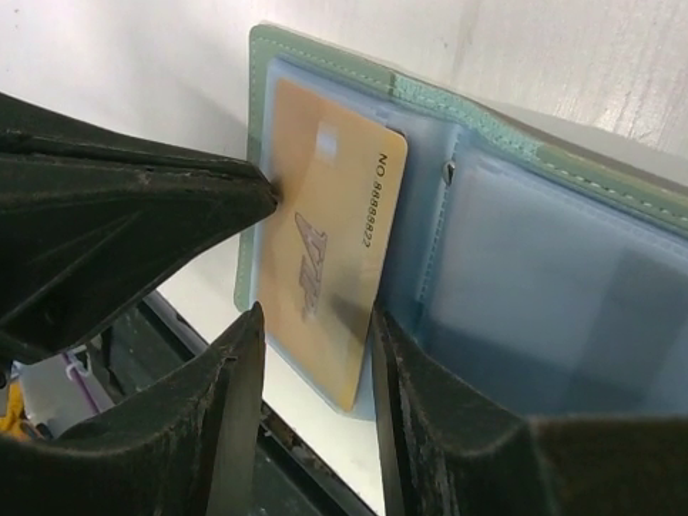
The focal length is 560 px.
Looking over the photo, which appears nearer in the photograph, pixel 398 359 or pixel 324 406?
pixel 398 359

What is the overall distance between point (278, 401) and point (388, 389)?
0.14m

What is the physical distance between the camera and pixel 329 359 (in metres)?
0.17

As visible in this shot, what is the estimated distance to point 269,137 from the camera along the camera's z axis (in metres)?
0.17

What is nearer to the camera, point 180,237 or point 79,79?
point 180,237

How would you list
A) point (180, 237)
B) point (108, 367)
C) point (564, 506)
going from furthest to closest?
point (108, 367)
point (180, 237)
point (564, 506)

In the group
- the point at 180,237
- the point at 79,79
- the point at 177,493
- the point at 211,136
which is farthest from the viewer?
the point at 79,79

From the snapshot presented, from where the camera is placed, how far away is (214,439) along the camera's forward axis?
0.291 ft

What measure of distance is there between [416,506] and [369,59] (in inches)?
4.15

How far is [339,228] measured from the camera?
5.96 inches

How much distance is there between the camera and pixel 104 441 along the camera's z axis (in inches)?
2.67

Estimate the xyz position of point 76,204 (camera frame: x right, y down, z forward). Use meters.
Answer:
(-0.064, -0.013, 0.132)

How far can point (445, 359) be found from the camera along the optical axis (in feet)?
0.45

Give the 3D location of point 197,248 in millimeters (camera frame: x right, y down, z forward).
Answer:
(-43, -3, 163)

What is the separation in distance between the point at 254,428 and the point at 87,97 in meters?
0.23

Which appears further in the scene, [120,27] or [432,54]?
[120,27]

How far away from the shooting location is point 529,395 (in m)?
0.12

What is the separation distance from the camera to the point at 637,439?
0.03m

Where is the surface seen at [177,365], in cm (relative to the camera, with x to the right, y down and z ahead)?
(-9.3, 6.0, 31.1)

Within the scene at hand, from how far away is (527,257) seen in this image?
0.372 feet

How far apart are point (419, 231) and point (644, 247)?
51 mm

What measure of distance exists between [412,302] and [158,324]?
0.721ft

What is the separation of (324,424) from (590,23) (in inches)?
6.33
